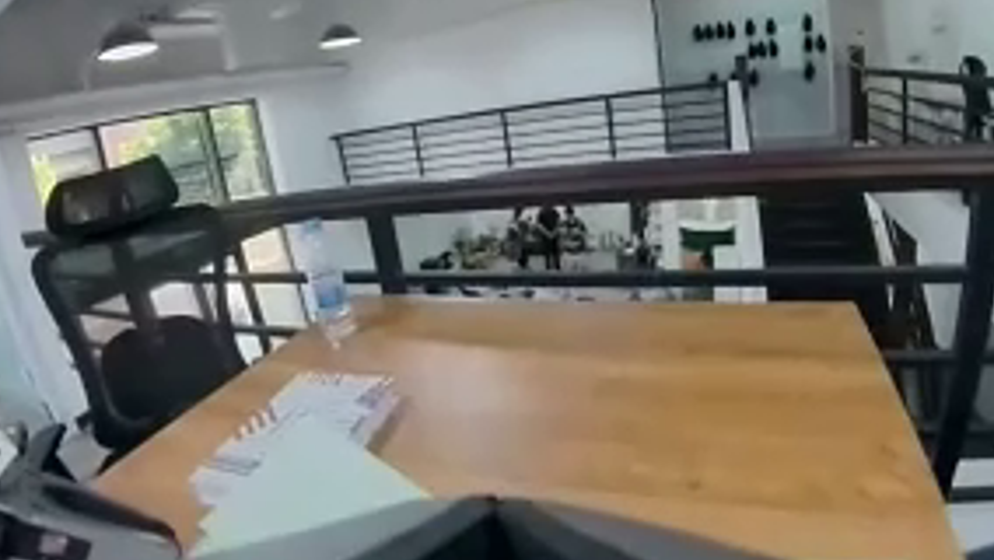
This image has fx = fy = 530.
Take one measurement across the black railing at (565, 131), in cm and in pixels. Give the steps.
True size: about 562.8 cm
Edges: (342, 155), (732, 114)
Size in the image = sqrt((732 - 342)^2 + (155 - 114)^2) = 392 px
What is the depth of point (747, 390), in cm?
63.6
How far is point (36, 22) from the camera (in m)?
3.842
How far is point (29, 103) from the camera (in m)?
3.726
